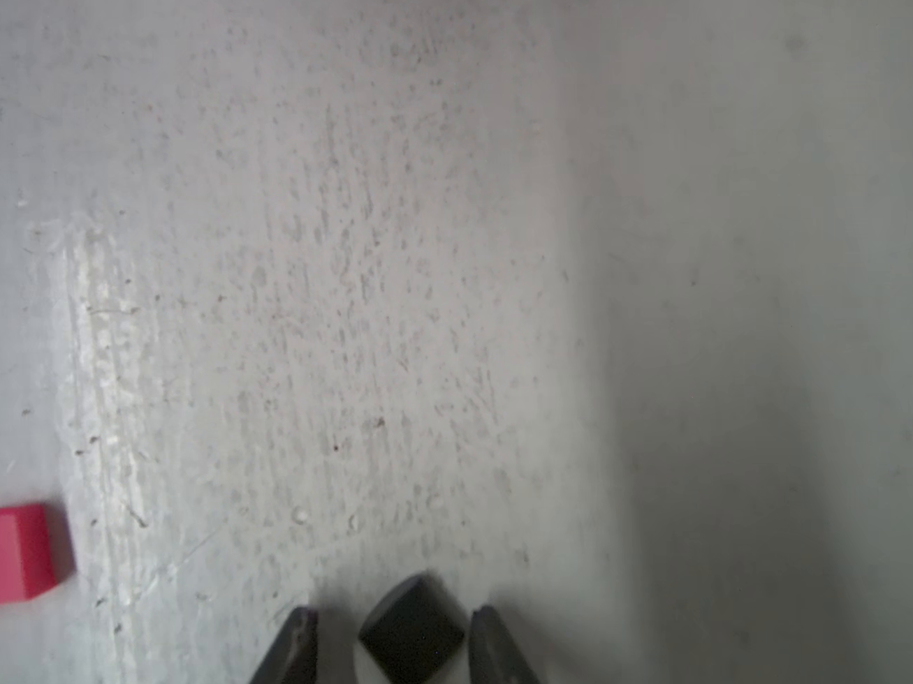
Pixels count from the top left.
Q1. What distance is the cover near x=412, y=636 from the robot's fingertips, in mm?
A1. 3 mm

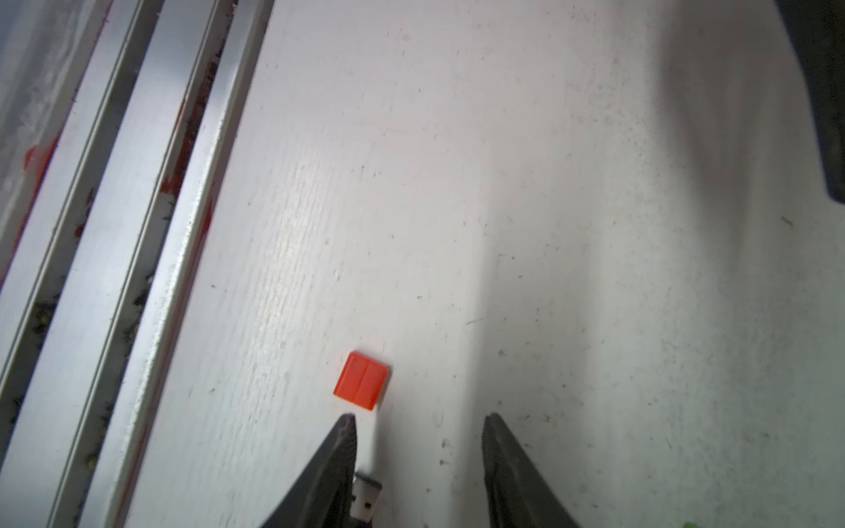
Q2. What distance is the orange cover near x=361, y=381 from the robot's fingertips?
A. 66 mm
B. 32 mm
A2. B.

